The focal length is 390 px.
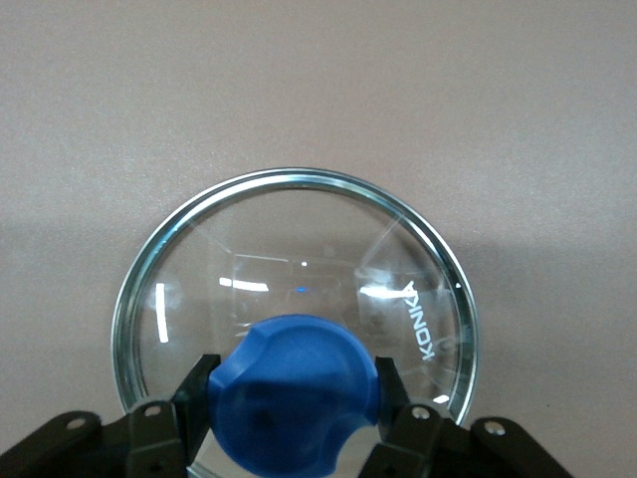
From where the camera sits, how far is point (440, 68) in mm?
190

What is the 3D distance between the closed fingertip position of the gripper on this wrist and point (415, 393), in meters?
0.066

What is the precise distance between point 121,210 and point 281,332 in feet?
0.354

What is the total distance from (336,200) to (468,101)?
0.272 ft

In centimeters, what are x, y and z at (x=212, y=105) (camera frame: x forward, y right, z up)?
(18.4, -5.2, 6.6)

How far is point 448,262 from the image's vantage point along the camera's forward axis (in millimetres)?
189

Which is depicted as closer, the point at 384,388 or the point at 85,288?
the point at 384,388

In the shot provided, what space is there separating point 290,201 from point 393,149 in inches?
2.25

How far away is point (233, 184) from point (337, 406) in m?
0.110

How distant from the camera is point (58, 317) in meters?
0.183

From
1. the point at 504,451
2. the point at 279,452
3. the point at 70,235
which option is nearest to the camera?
the point at 504,451

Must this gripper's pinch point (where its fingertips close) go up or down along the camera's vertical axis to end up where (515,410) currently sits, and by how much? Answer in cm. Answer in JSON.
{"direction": "down", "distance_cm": 2.5}

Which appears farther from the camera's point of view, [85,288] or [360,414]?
[85,288]

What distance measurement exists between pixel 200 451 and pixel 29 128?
17.5 centimetres

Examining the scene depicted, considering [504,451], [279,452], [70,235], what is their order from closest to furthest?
[504,451] < [279,452] < [70,235]

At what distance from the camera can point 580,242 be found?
19.9 centimetres

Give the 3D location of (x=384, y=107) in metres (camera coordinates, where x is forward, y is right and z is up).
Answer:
(0.189, 0.031, 0.067)

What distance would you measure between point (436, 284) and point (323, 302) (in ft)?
0.187

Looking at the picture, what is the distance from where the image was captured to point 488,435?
0.103m

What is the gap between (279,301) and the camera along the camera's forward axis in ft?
0.620

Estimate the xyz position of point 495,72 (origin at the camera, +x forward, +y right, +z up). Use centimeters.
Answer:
(19.2, 8.7, 8.6)

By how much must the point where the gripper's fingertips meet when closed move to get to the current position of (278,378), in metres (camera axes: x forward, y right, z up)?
(-0.035, -0.004, 0.017)

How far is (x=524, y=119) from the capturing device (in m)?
0.194

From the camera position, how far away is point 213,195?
18.4cm

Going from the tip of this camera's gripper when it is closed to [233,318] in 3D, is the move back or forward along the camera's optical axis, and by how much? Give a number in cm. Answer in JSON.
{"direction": "forward", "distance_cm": 2.4}

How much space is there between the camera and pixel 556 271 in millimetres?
199

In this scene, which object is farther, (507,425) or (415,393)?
(415,393)
